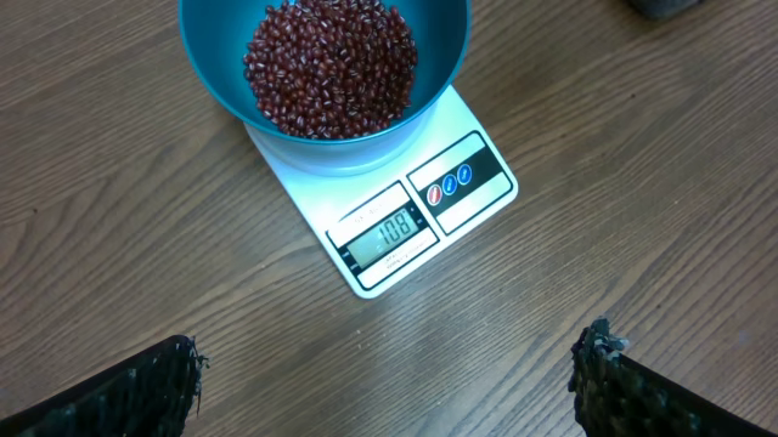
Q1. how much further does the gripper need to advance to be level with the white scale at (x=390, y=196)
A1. 0.200m

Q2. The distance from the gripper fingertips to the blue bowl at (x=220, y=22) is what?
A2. 0.249m

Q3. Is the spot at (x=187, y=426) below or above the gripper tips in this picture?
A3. below

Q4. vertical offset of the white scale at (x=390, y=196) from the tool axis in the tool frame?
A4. down by 0.041m

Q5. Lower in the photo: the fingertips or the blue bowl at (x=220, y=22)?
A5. the fingertips

